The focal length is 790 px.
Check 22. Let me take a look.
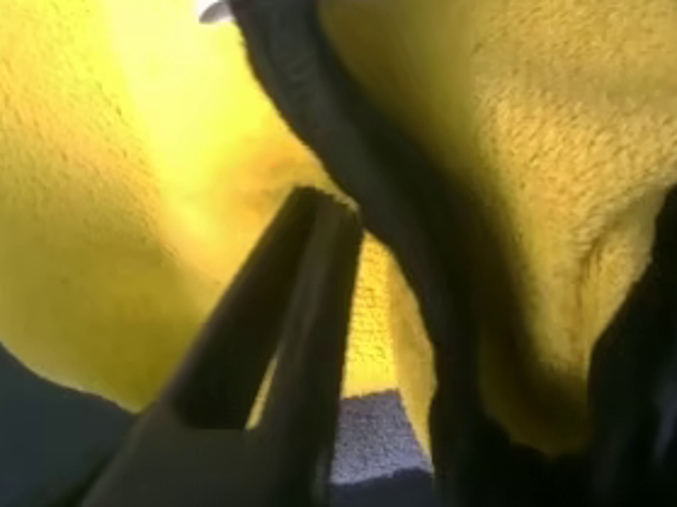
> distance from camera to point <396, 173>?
10 cm
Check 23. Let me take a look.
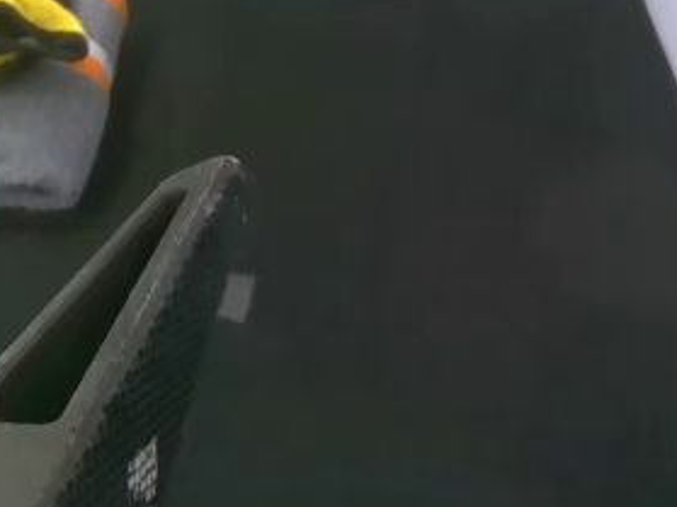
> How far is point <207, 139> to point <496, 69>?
26 cm
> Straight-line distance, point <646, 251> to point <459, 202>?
13 cm
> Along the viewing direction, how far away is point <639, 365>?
42 cm
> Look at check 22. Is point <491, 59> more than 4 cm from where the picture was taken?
yes
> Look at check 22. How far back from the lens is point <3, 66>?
15 cm
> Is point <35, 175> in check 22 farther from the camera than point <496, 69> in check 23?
no
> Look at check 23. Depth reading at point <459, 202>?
52 cm
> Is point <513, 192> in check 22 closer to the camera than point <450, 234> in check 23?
yes
